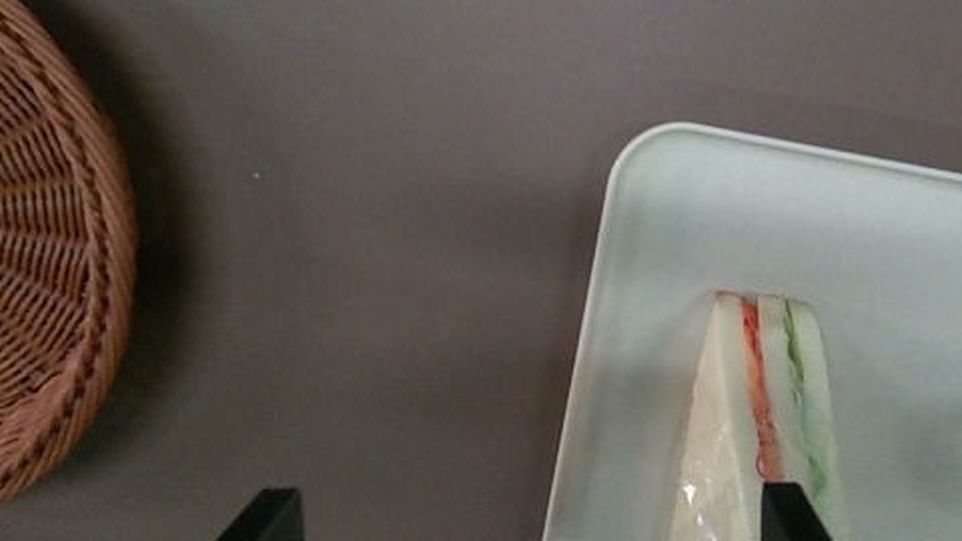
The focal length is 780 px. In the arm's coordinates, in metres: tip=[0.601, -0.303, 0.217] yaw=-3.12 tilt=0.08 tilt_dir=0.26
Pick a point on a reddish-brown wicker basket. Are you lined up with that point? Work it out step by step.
Reddish-brown wicker basket: pixel (19, 263)
Spot straight below the gripper: (593, 238)
Error right in the picture ≈ -0.285 m
Error up in the picture ≈ -0.012 m
Picture right, in the arm's axes = (cos(yaw), sin(yaw)) = (cos(-3.12), sin(-3.12)) = (-1.000, -0.022)
Picture up, in the arm's axes = (-sin(yaw), cos(yaw)) = (0.022, -1.000)
Move = error right × picture right + error up × picture up = -0.285 × (-1.000, -0.022) + (-0.012) × (0.022, -1.000) = (0.285, 0.018) m
New position = tip + move = (0.601, -0.303) + (0.285, 0.018) = (0.886, -0.285) m
Distance to move = √(0.285² + 0.018²) = 0.286 m
Lined up (within 0.02 m)? 0.286 ≥ 0.02, so no
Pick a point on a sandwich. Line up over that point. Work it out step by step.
Sandwich: pixel (740, 461)
Spot straight below the gripper: (593, 238)
Error right in the picture ≈ 0.064 m
Error up in the picture ≈ -0.077 m
Picture right, in the arm's axes = (cos(yaw), sin(yaw)) = (cos(-3.12), sin(-3.12)) = (-1.000, -0.022)
Picture up, in the arm's axes = (-sin(yaw), cos(yaw)) = (0.022, -1.000)
Move = error right × picture right + error up × picture up = 0.064 × (-1.000, -0.022) + (-0.077) × (0.022, -1.000) = (-0.066, 0.076) m
New position = tip + move = (0.601, -0.303) + (-0.066, 0.076) = (0.535, -0.227) m
Distance to move = √((-0.066)² + 0.076²) = 0.101 m
Lined up to begin with (within 0.02 m)? 0.101 ≥ 0.02, so no
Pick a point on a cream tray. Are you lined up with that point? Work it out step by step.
Cream tray: pixel (940, 281)
Spot straight below the gripper: (593, 238)
Error right in the picture ≈ 0.163 m
Error up in the picture ≈ -0.019 m
Picture right, in the arm's axes = (cos(yaw), sin(yaw)) = (cos(-3.12), sin(-3.12)) = (-1.000, -0.022)
Picture up, in the arm's axes = (-sin(yaw), cos(yaw)) = (0.022, -1.000)
Move = error right × picture right + error up × picture up = 0.163 × (-1.000, -0.022) + (-0.019) × (0.022, -1.000) = (-0.163, 0.015) m
New position = tip + move = (0.601, -0.303) + (-0.163, 0.015) = (0.438, -0.288) m
Distance to move = √((-0.163)² + 0.015²) = 0.164 m
Lined up (within 0.02 m)? 0.164 ≥ 0.02, so no
